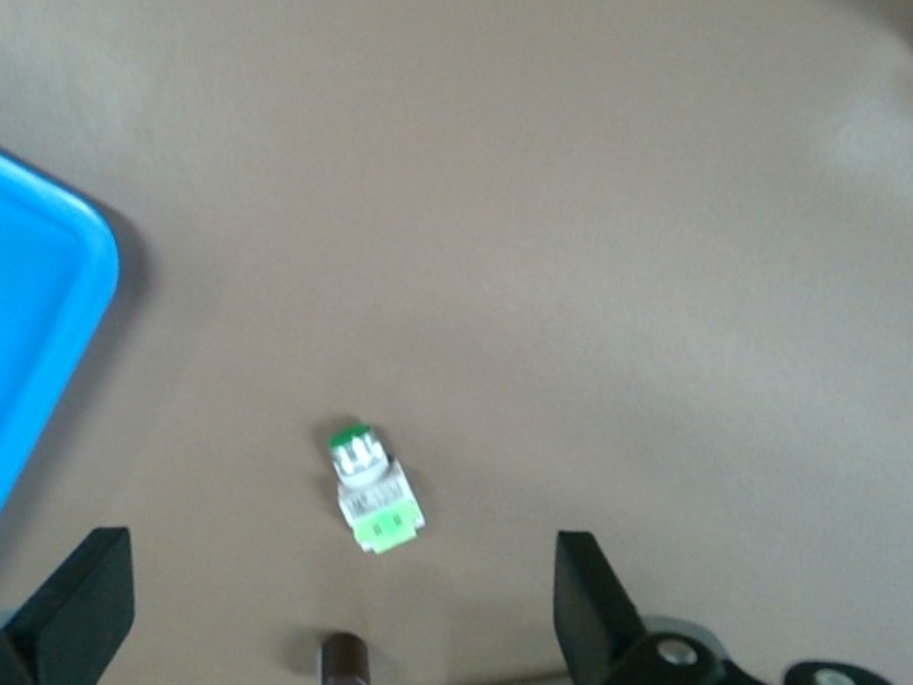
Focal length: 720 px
Input: Where does the capacitor located at (342, 661) sit laterally compared with the fingertips? Reply in plain English.
Output: 1.5 cm left, approximately.
Input: Depth estimate for the capacitor located at (342, 661), please. Reply in plain English.
Output: I'd estimate 39.0 cm.
